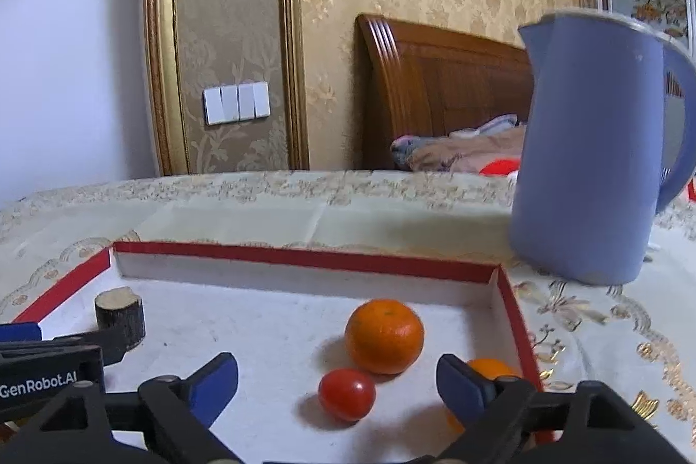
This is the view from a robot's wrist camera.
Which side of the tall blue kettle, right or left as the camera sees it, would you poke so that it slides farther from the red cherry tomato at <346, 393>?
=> left
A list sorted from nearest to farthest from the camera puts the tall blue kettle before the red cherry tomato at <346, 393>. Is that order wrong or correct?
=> wrong
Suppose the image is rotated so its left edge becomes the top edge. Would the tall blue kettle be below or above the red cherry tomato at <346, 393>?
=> below
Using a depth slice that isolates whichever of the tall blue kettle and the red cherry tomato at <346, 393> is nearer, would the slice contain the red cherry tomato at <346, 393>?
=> yes
